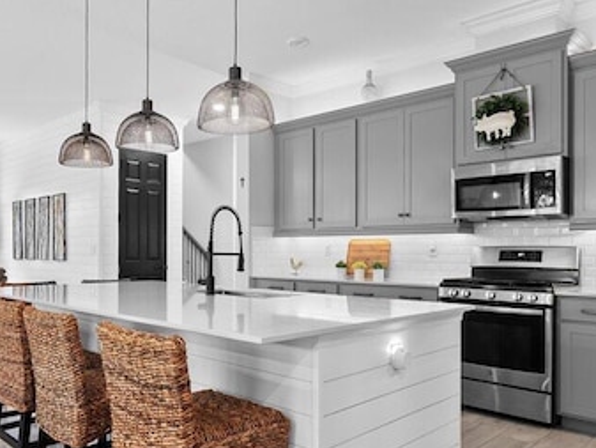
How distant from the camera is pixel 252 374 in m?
2.15

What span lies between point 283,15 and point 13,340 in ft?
10.3

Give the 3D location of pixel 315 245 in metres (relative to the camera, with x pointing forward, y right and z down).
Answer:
(6.10, 0.16, 0.24)

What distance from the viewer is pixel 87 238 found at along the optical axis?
6507 millimetres

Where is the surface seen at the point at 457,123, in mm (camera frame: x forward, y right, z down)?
(4783, 1208, -778)

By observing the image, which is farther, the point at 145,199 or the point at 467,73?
the point at 145,199

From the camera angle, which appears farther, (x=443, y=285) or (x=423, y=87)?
(x=423, y=87)

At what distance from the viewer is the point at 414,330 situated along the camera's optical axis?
2479 mm

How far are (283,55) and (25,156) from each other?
188 inches

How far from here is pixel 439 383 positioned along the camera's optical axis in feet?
8.68

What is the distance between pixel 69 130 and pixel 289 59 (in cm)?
331

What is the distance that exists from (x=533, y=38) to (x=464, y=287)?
1.87m

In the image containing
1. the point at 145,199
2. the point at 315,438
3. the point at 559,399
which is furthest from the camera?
the point at 145,199

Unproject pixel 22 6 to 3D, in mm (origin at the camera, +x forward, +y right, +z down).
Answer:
(3923, -2021, -1599)

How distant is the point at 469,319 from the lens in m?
4.42

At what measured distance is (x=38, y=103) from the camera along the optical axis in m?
6.51

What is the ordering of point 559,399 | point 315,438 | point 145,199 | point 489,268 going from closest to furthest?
1. point 315,438
2. point 559,399
3. point 489,268
4. point 145,199

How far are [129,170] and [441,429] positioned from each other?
16.9 ft

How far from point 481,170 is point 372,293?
1.31 metres

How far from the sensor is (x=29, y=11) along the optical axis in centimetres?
401

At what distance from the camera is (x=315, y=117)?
583 cm

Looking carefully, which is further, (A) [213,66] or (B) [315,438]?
(A) [213,66]

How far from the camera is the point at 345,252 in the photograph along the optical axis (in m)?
5.89
